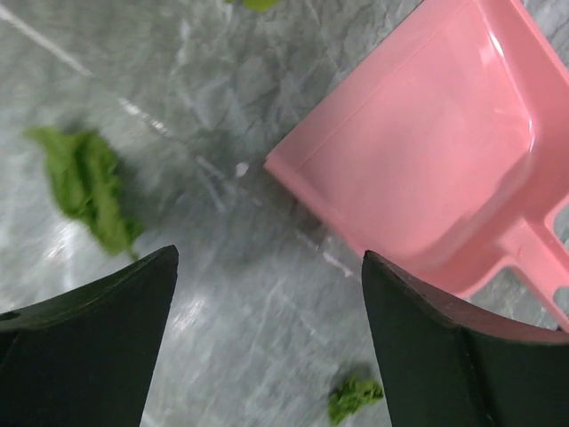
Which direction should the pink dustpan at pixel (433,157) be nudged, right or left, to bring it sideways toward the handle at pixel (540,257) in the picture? right
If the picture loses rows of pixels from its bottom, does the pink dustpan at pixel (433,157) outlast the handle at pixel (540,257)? yes
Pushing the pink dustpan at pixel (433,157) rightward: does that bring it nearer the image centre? no
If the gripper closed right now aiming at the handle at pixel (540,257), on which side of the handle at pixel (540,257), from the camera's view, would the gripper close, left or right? left
